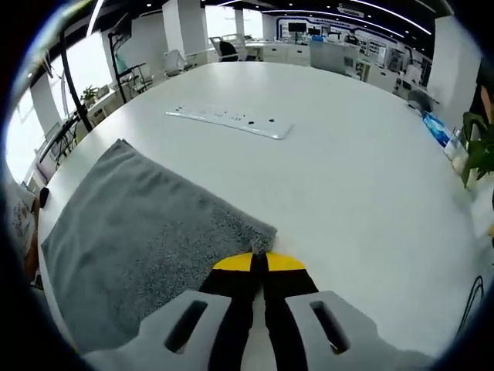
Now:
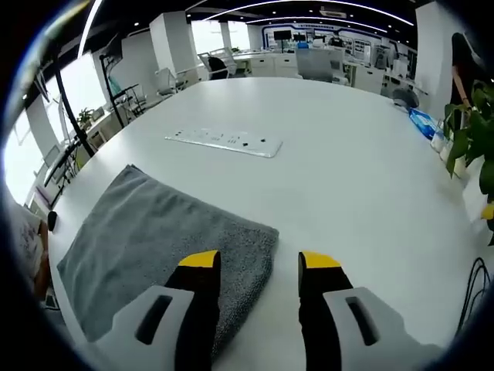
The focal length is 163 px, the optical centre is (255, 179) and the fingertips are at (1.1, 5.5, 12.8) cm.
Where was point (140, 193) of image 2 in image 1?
[125, 169]
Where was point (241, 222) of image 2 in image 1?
[234, 212]
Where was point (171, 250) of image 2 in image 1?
[148, 237]
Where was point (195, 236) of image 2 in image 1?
[176, 222]
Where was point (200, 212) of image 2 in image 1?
[185, 194]
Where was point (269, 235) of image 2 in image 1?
[263, 235]
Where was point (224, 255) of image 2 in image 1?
[208, 249]
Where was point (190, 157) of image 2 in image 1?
[186, 132]
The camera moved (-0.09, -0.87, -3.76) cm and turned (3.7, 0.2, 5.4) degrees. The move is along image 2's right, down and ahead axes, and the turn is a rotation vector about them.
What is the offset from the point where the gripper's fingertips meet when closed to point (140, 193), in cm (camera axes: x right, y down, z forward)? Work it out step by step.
Match in image 1: (125, 169)
Lens distortion: too large to triangulate
Depth ≈ 23.7 cm
Right of the camera ≈ -20.6 cm
Down from the camera ≈ 2.5 cm
Offset = (right, down, depth) − fingertips = (-20.6, 2.5, 23.7) − (1.1, 5.5, 12.8) = (-21.7, -3.0, 10.9) cm
Between the fingers? no
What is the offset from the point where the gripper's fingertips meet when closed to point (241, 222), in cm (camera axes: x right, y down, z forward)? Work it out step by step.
Match in image 1: (234, 212)
Lens distortion: small
Without the rotation = (234, 212) rotated by (-3.7, -0.2, -5.4) degrees = (237, 225)
Shift in x = 237 − 241 = -4 px, too small to triangulate
Depth ≈ 18.5 cm
Right of the camera = (x − centre x) × depth ÷ focal length = (241 − 255) × 18.5 ÷ 163 = -1.6 cm
Down from the camera = (y − centre y) × depth ÷ focal length = (222 − 179) × 18.5 ÷ 163 = 4.9 cm
Offset = (right, down, depth) − fingertips = (-1.6, 4.9, 18.5) − (1.1, 5.5, 12.8) = (-2.7, -0.6, 5.7) cm
Between the fingers? no
